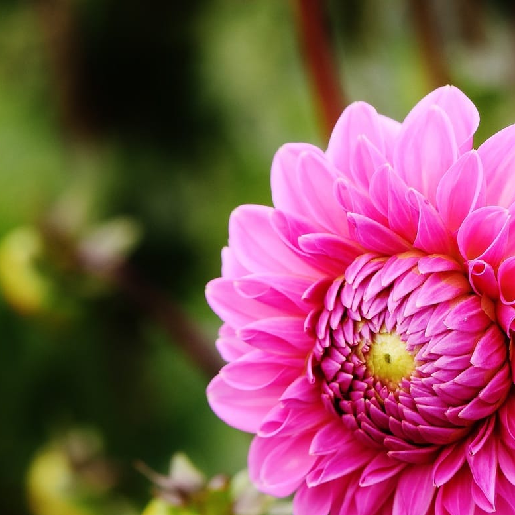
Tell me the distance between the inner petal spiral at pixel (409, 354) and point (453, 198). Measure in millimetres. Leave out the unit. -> 32
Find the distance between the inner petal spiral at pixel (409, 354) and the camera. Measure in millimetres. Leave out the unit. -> 274
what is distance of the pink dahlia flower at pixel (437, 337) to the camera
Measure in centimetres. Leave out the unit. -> 27.0
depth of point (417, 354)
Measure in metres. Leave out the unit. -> 0.272
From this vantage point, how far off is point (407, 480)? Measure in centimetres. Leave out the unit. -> 27.5
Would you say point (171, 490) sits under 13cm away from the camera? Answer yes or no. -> no
